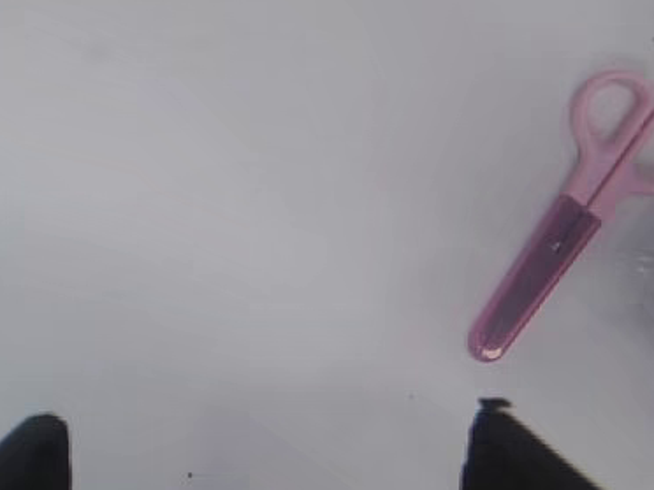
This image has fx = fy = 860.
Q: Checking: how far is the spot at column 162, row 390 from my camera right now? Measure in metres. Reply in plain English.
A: The estimated depth of the spot at column 162, row 390 from the camera is 0.303 m.
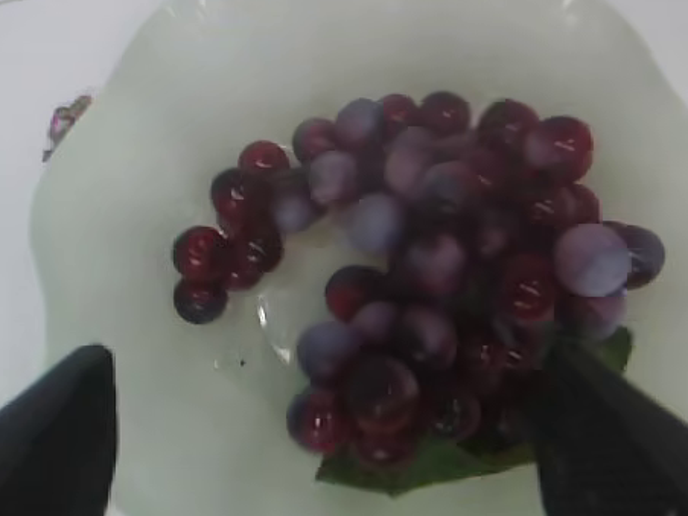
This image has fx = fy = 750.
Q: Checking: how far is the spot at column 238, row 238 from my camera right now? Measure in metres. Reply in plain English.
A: The estimated depth of the spot at column 238, row 238 from the camera is 0.252 m.
